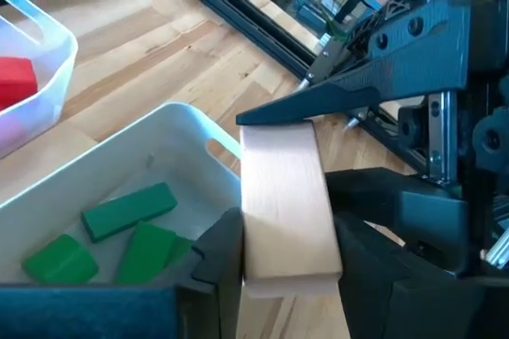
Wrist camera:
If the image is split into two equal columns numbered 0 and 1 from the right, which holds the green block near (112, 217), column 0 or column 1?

column 1

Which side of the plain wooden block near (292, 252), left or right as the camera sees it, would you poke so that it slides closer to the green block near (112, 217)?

right

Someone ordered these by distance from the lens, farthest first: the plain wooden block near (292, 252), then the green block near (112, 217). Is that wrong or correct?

wrong

